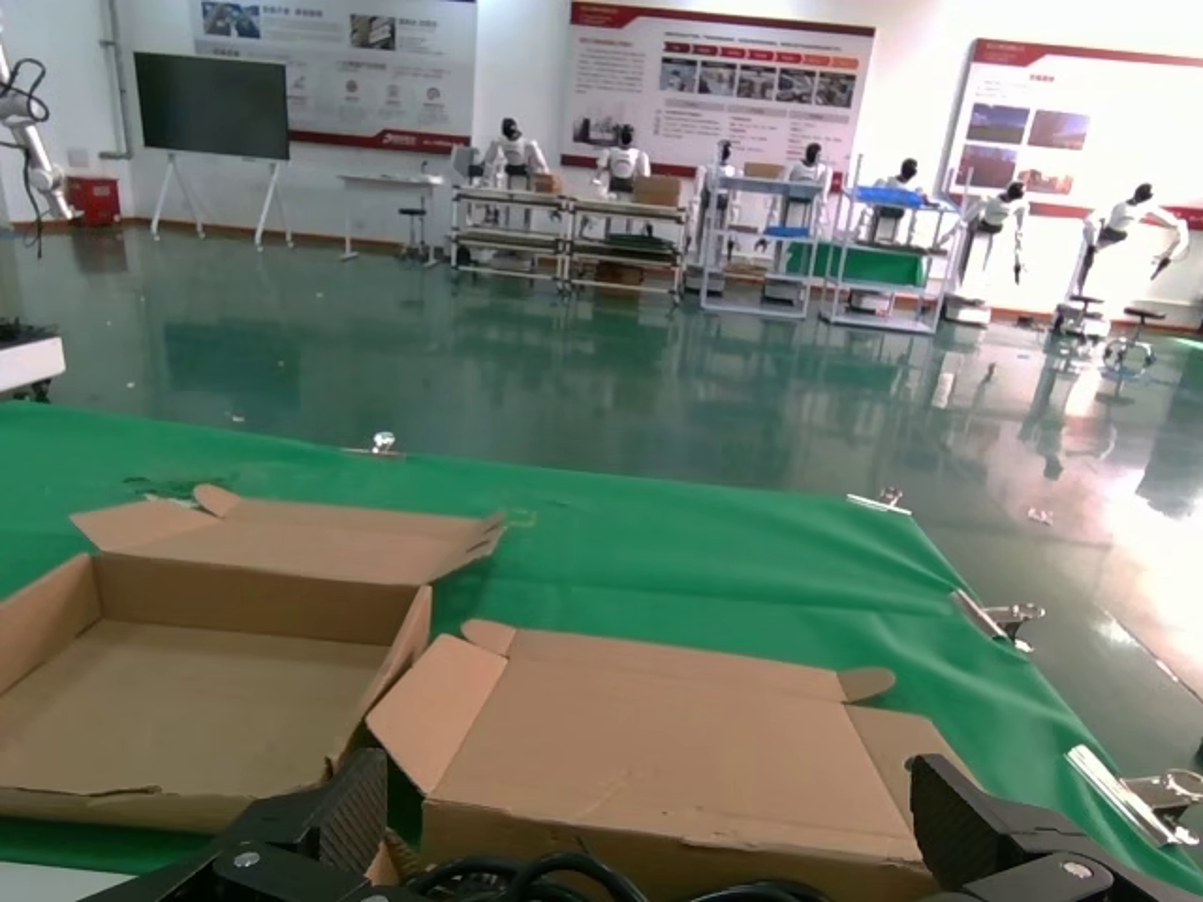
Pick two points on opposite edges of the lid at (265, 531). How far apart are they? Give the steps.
Real size ≈ 31.6 cm
Endpoints: (84, 513), (488, 555)
Size in the image = √((488 - 84)² + (555 - 513)²) = 406 px
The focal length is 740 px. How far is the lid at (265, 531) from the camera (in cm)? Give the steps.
Distance from the camera = focal length · real size / size in the image = 740 · 31.6 / 406 = 57.6 cm
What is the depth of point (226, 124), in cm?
581.4
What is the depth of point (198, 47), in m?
5.737
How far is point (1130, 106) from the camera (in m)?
5.484
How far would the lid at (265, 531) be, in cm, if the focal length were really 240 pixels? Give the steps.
Distance from the camera = focal length · real size / size in the image = 240 · 31.6 / 406 = 18.7 cm
